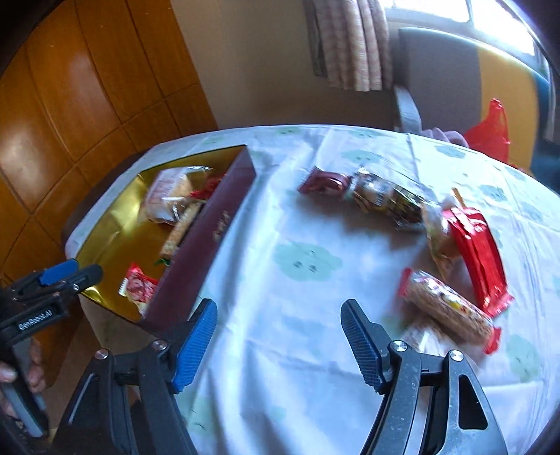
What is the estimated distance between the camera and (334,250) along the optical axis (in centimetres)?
21.4

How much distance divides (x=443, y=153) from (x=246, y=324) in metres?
0.421

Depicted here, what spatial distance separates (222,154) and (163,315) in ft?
0.848

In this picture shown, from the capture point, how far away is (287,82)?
3.675ft

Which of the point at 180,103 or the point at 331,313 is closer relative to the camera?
the point at 331,313

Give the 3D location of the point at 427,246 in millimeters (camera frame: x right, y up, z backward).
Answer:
(159, -2, -190)

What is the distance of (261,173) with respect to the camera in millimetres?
330

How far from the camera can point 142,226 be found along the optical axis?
32.9cm

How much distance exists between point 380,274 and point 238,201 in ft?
0.637

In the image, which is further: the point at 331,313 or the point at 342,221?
the point at 342,221

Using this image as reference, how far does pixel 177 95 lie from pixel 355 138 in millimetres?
1560

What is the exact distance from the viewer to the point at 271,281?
8.05 inches

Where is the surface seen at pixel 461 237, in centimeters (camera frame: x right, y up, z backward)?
(16.9, 0.6, -14.5)

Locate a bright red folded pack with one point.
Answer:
[477, 252]

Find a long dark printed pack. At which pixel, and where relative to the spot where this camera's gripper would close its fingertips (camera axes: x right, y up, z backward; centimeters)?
(385,200), offset (11.5, 8.5, -8.1)

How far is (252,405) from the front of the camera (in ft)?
0.434

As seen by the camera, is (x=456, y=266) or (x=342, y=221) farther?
(x=342, y=221)

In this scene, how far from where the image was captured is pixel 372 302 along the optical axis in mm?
170

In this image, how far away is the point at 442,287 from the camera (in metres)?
0.135
